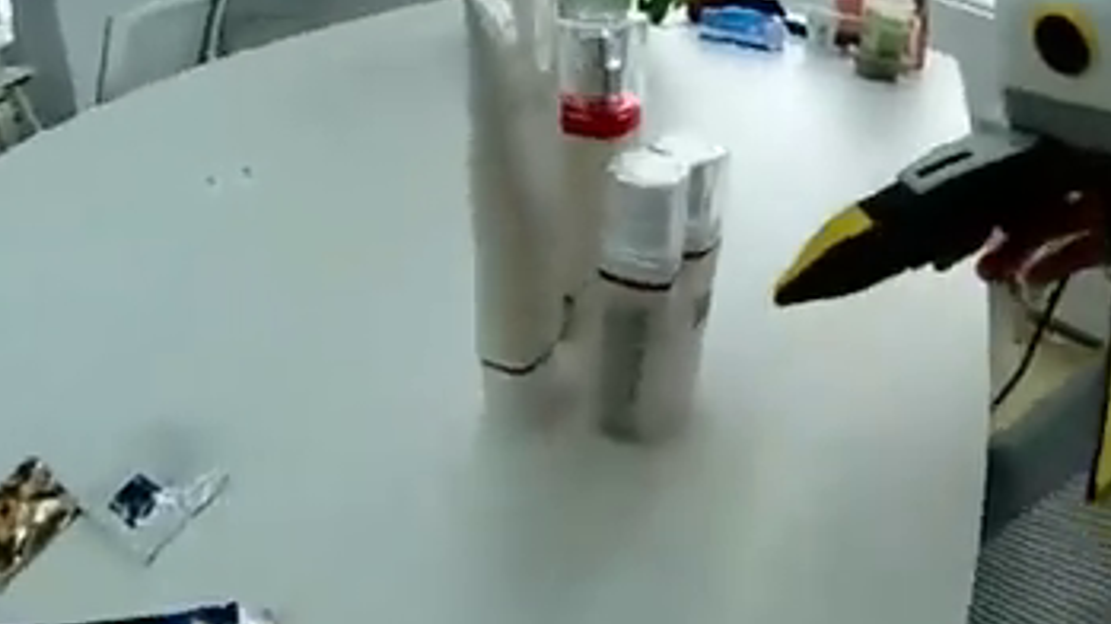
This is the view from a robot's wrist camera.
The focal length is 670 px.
- the small bottle located at (647,183) - width: 2.9 centimeters
